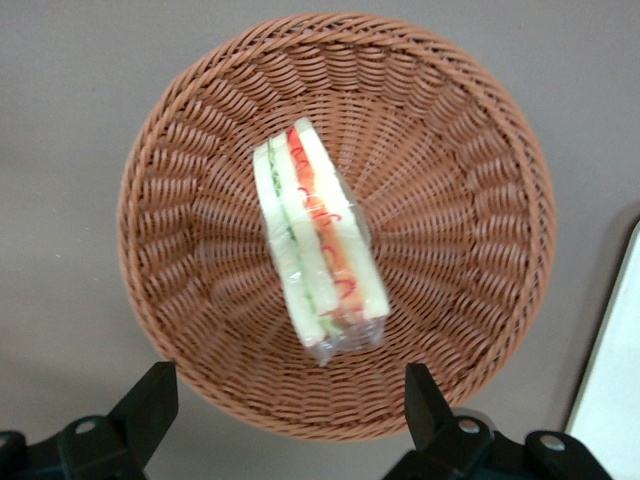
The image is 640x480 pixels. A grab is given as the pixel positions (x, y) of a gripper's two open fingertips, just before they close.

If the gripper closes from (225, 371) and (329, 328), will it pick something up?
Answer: No

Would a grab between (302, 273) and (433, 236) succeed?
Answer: No

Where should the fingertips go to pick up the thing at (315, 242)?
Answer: [[258, 268], [388, 237]]

